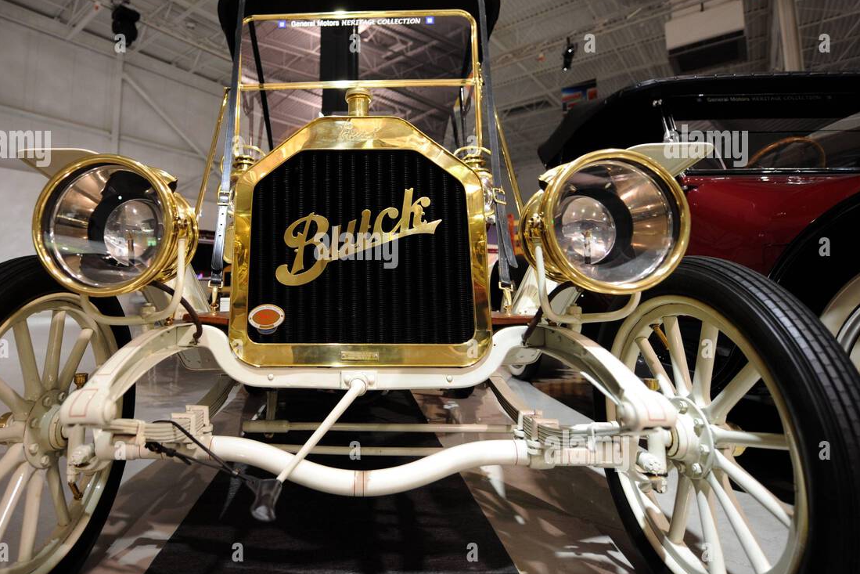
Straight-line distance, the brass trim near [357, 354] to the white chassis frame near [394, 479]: 12.3 inches.
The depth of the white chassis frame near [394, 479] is 40.4 inches.
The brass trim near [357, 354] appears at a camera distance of 48.5 inches.
